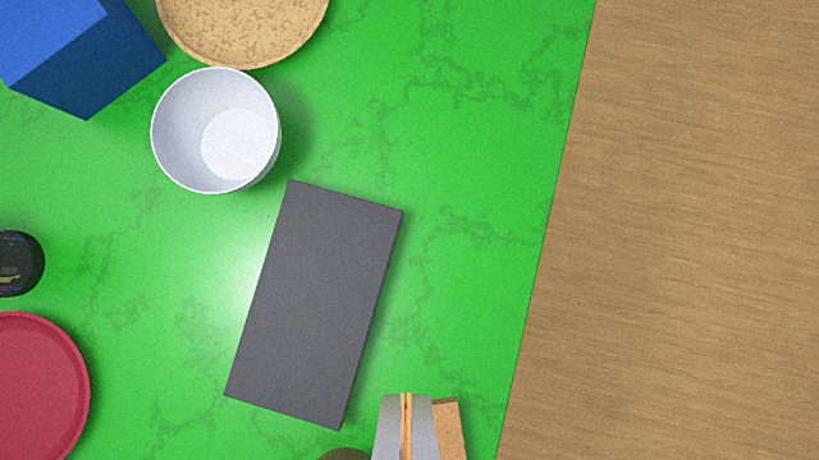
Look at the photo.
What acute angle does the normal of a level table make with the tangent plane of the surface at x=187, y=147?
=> Approx. 30 deg.
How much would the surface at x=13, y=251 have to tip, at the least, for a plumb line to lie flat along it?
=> Approx. 0 deg.
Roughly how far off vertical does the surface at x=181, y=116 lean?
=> Approx. 22 deg.
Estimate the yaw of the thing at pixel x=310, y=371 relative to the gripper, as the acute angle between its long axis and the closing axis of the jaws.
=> Approx. 74 deg.
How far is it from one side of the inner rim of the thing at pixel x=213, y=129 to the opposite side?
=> Approx. 0.106m.
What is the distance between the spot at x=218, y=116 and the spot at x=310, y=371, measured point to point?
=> Approx. 0.250m.
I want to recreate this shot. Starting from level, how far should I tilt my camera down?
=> Approx. 85 deg.
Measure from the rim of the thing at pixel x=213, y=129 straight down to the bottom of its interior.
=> Approx. 0.051m.
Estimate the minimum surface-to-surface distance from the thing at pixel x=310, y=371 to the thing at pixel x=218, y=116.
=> Approx. 0.018m.
